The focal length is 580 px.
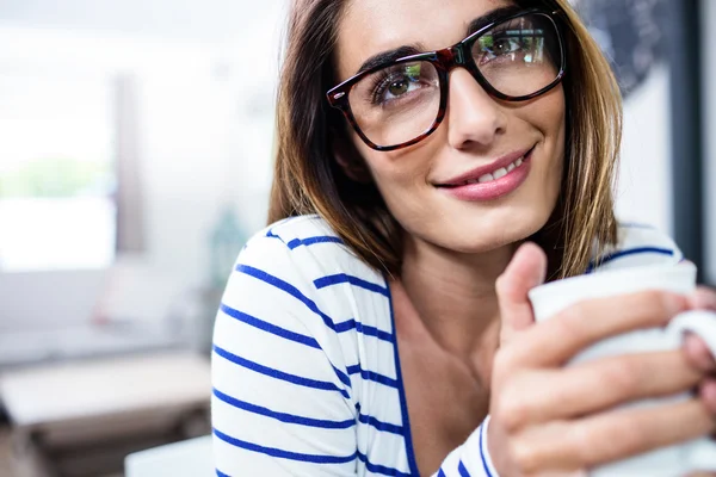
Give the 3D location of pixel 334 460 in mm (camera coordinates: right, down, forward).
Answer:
(-28, 272, 711)

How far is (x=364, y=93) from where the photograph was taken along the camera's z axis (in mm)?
756

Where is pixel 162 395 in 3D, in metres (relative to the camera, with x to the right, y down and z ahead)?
(-0.86, 0.69, 2.57)

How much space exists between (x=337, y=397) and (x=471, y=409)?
25cm

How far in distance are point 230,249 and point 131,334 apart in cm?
87

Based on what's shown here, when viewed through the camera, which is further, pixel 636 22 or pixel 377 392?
pixel 636 22

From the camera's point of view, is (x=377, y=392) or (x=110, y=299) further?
(x=110, y=299)

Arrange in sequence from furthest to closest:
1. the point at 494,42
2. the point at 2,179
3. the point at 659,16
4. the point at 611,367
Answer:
the point at 2,179 → the point at 659,16 → the point at 494,42 → the point at 611,367

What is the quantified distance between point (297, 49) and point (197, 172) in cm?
357

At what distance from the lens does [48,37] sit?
3.75m

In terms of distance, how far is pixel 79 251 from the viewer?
386cm

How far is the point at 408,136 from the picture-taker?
740 millimetres

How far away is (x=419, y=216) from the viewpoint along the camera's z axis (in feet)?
2.55

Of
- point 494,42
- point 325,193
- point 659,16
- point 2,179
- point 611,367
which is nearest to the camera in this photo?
point 611,367

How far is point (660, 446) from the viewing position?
0.35m

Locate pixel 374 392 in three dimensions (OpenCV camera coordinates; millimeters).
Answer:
(21, 199, 749)

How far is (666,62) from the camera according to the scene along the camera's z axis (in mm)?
1705

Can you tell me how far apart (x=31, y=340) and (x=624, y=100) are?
3.61 m

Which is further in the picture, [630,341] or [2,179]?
[2,179]

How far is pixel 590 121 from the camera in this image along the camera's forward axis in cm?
83

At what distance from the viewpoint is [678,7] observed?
162cm

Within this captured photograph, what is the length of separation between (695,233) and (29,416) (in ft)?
8.06

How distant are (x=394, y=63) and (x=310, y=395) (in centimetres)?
41
